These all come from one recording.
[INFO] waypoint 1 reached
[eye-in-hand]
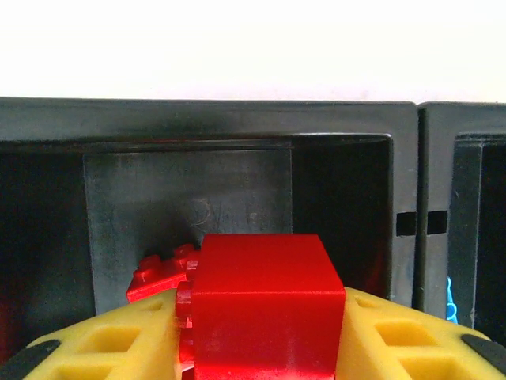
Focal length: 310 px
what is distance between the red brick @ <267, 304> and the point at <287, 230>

Around 3.5 inches.

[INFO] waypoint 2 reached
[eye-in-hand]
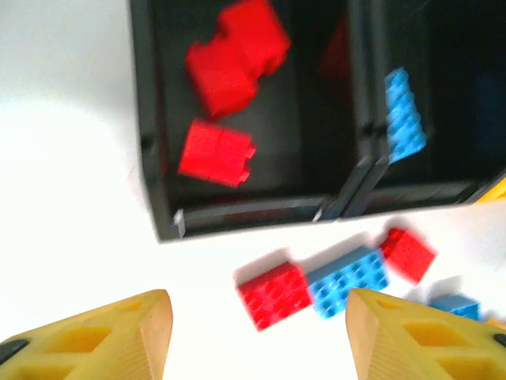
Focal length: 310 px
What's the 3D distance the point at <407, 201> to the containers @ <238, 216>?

Around 4.9 inches.

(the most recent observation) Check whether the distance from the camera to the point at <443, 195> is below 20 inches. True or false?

True.

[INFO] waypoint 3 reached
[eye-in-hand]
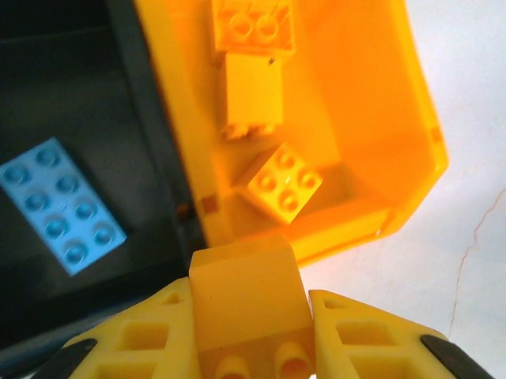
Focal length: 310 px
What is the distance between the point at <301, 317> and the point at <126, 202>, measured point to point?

Around 5.4 inches.

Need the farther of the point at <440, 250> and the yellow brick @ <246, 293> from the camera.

The point at <440, 250>.

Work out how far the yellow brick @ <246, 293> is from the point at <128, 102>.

Around 5.8 inches.

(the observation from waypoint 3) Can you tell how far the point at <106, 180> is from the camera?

Around 7.1 inches.

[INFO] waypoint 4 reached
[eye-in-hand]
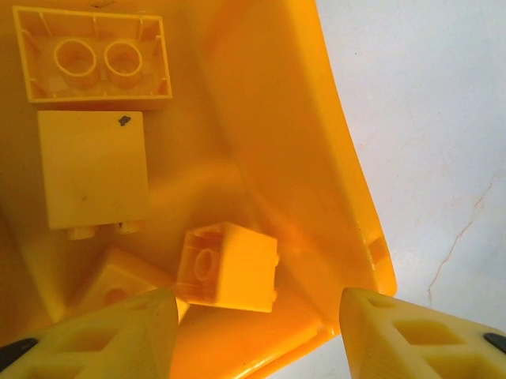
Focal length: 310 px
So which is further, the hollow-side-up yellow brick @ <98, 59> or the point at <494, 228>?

The point at <494, 228>.

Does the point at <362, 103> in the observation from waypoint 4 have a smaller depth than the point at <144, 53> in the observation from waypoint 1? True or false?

False.

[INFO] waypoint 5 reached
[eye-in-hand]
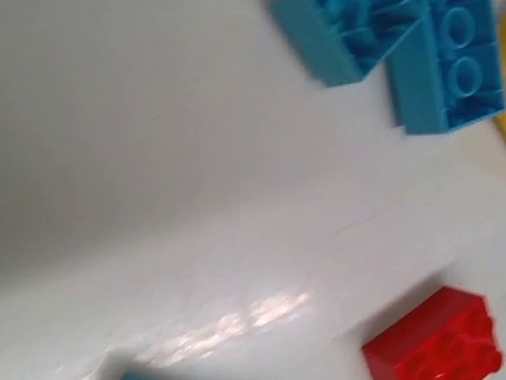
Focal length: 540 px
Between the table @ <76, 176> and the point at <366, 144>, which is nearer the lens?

The table @ <76, 176>.

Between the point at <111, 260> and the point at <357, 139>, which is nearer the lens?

The point at <111, 260>.

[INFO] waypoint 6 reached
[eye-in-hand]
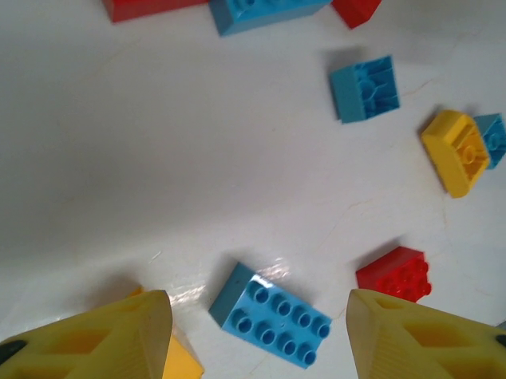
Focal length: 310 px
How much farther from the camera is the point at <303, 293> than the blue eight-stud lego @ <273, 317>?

Around 1.2 inches.

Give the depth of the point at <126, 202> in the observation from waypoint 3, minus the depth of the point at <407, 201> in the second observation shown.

-1.6 inches.

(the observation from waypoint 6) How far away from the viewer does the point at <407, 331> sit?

Around 2.6 inches.

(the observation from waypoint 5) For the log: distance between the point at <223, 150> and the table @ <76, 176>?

Around 1.8 inches.

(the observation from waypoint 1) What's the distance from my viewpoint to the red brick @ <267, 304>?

Around 3.0 inches.

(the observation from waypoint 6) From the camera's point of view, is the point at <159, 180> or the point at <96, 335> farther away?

The point at <159, 180>.

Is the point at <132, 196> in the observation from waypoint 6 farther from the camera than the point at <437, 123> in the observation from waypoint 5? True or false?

False.

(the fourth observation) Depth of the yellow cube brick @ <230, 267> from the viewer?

Around 4.9 inches.

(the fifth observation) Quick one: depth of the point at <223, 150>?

Around 6.6 inches.

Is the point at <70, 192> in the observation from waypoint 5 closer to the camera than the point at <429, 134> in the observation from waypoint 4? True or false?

True.

